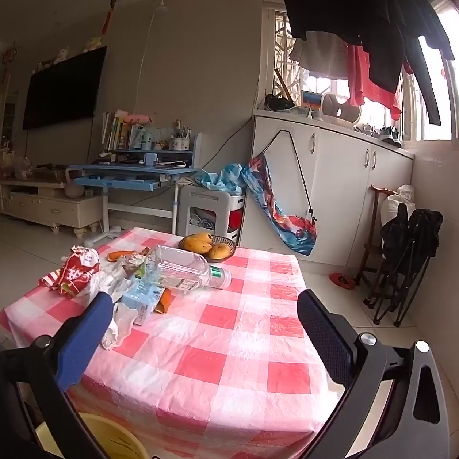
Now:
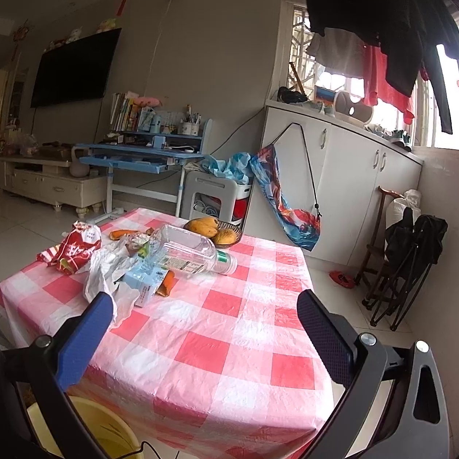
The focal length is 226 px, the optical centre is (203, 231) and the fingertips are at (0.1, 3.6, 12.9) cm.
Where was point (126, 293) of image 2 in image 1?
[125, 313]
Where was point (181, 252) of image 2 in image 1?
[175, 271]
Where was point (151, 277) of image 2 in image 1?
[148, 297]
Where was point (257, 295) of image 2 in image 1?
[253, 307]
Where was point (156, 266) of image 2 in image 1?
[152, 285]
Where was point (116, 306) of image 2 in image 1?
[116, 326]
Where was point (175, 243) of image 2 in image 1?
[169, 262]
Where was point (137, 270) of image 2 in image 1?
[134, 291]
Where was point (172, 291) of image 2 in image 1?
[169, 308]
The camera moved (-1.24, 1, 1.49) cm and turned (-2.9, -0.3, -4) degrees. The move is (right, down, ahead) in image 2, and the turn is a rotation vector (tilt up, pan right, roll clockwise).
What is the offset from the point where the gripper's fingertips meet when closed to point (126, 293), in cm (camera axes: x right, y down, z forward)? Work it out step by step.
Same point in image 1: (125, 313)
Lens distortion: too large to triangulate
Depth by eye ≈ 27.3 cm
Right of the camera ≈ -10.1 cm
Down from the camera ≈ 8.1 cm
From the fingertips = (right, down, depth) - fingertips = (-10.1, 8.1, 27.3) - (0.1, 3.6, 12.9) = (-10.2, 4.5, 14.4) cm
Would the fingertips close on that exact spot? no
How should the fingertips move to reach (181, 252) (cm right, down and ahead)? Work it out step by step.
Same point in image 1: (175, 271)
Lens distortion: small
Without the rotation = (175, 271) rotated by (2.9, 0.3, 4) degrees = (174, 257)
Shift in x = 174 - 181 = -7 px, too small to triangulate
Depth by eye ≈ 34.6 cm
Right of the camera ≈ -3.5 cm
Down from the camera ≈ 3.4 cm
From the fingertips = (right, down, depth) - fingertips = (-3.5, 3.4, 34.6) - (0.1, 3.6, 12.9) = (-3.6, -0.2, 21.7) cm
Would the fingertips close on that exact spot? no
